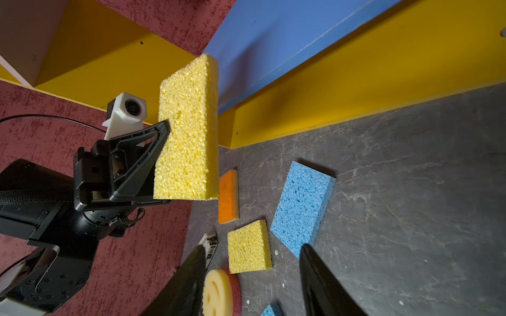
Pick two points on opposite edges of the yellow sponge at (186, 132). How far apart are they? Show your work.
Actual size: about 11.8 cm
Opposite edges: (185, 199), (188, 64)
Size in the image = sqrt((188 - 185)^2 + (199 - 64)^2) = 135 px
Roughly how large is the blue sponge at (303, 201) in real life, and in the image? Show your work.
Actual size: about 11.9 cm
Opposite edges: (288, 248), (314, 169)
Size in the image = sqrt((314 - 288)^2 + (248 - 169)^2) = 83 px
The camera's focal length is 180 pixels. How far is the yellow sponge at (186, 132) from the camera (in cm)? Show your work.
Depth = focal length * actual size / size in the image = 180 * 11.8 / 135 = 15.7 cm
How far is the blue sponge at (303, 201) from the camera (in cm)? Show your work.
Depth = focal length * actual size / size in the image = 180 * 11.9 / 83 = 25.8 cm
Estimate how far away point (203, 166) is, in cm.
14.4
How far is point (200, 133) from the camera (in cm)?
15.0
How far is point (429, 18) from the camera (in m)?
0.190
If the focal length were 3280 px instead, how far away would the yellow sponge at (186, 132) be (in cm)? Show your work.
Depth = focal length * actual size / size in the image = 3280 * 11.8 / 135 = 286.7 cm
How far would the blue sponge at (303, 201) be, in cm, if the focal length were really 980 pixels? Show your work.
Depth = focal length * actual size / size in the image = 980 * 11.9 / 83 = 140.5 cm
